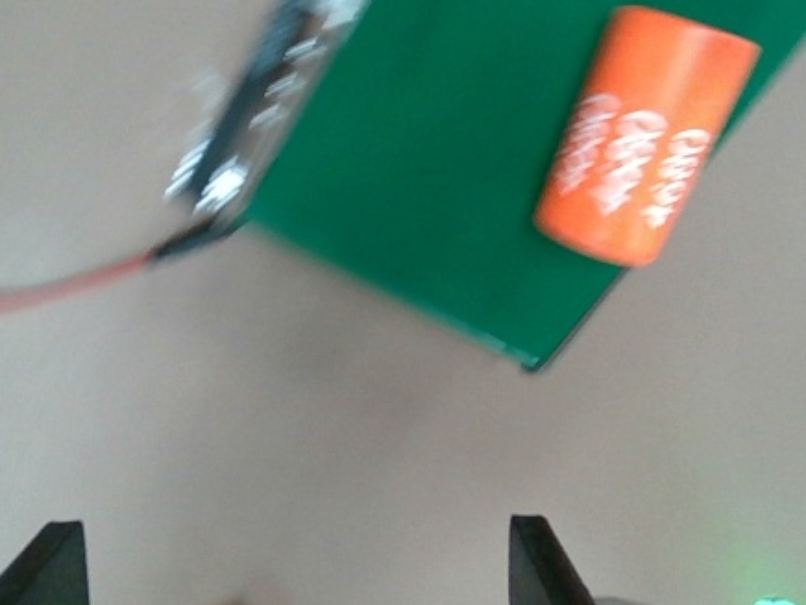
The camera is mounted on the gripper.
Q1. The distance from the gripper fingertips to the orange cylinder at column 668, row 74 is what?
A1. 188 mm.

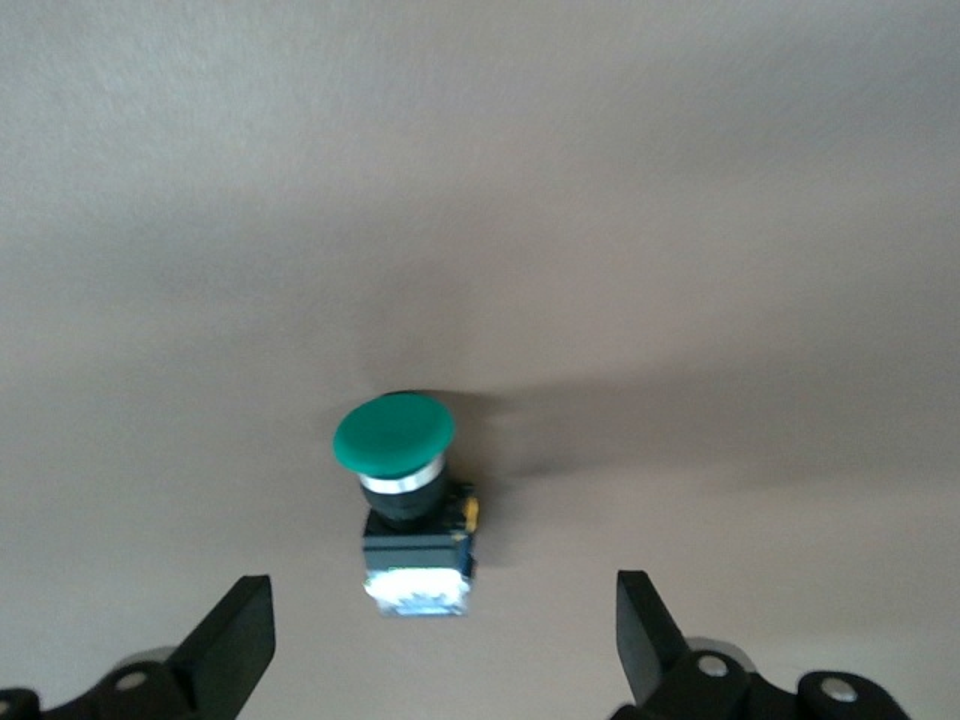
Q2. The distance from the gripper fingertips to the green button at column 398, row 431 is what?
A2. 49 mm.

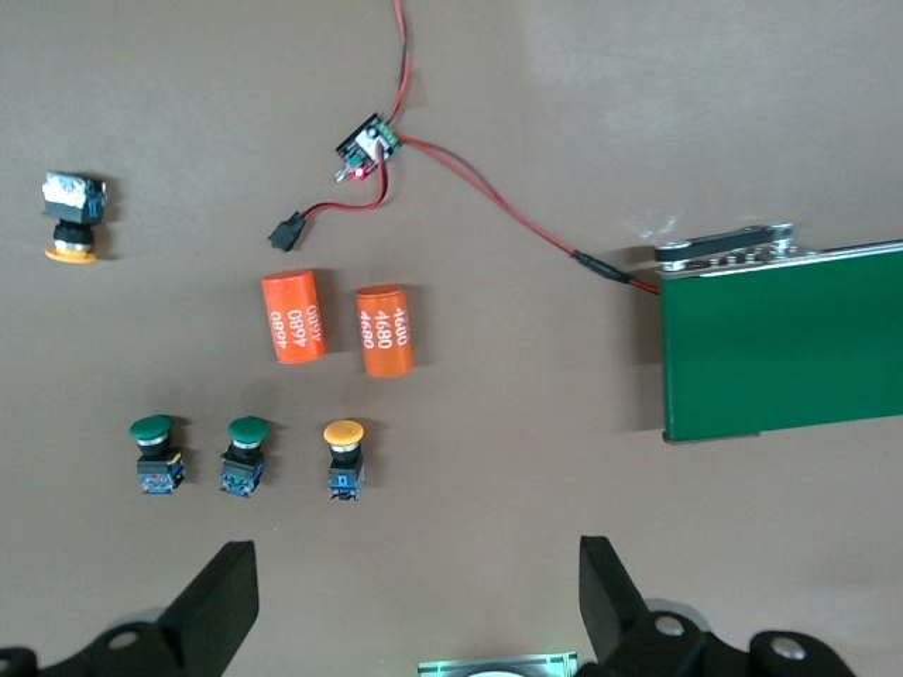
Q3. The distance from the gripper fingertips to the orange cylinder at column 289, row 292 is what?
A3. 368 mm.

